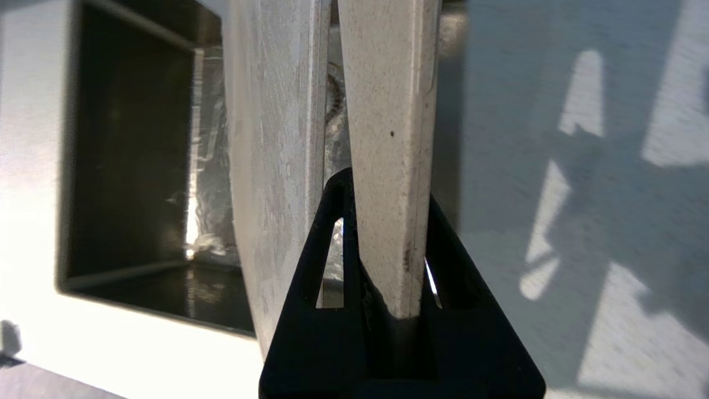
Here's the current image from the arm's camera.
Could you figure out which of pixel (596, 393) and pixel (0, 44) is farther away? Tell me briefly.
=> Probably pixel (0, 44).
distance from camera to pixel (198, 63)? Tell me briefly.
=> It's 0.71 metres away.
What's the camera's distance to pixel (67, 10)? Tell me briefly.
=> Roughly 0.53 metres from the viewpoint.
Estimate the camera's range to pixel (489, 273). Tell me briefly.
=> 0.32 metres from the camera.
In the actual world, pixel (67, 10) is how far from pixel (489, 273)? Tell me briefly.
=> ~0.61 metres
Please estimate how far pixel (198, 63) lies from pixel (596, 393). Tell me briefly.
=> approx 0.71 metres
